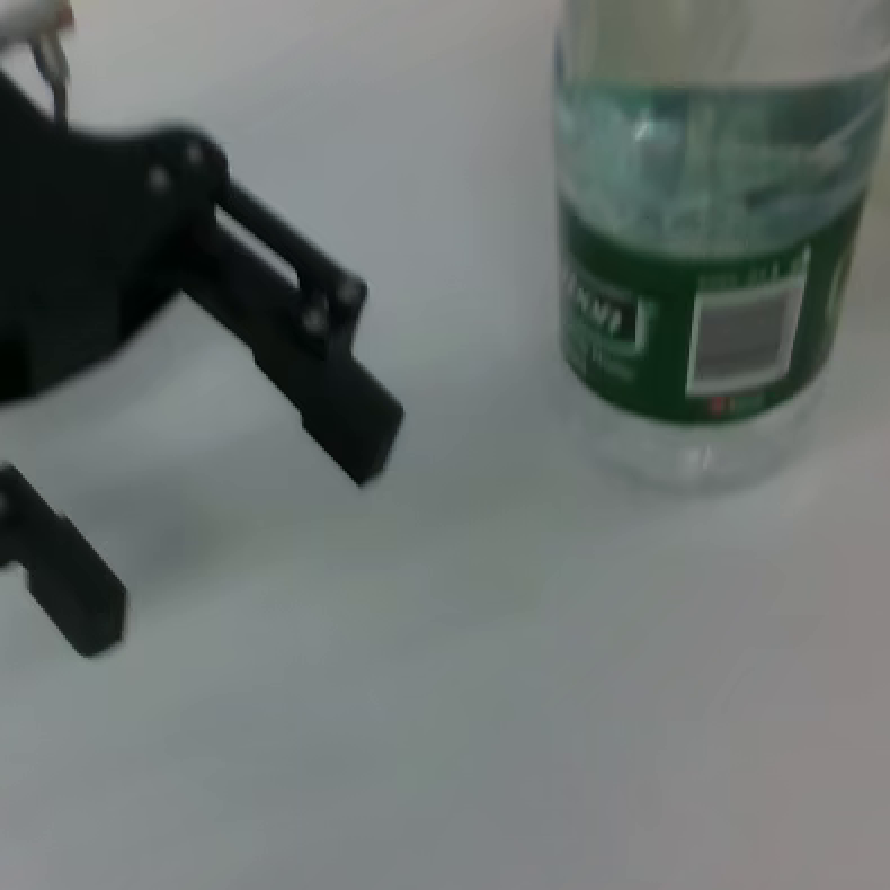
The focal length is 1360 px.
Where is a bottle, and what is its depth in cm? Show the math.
Position in the image: (715, 246)
Edge pixels: (562, 244), (855, 244)
Span in pixels = 855 - 562 = 293 px
True span ≈ 5.5 cm
Distance = focal length * true span / span in pixels = 1360 * 5.5 / 293 = 25.5 cm
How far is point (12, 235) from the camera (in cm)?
23.2
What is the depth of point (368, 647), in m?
0.312
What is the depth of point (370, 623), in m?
0.315
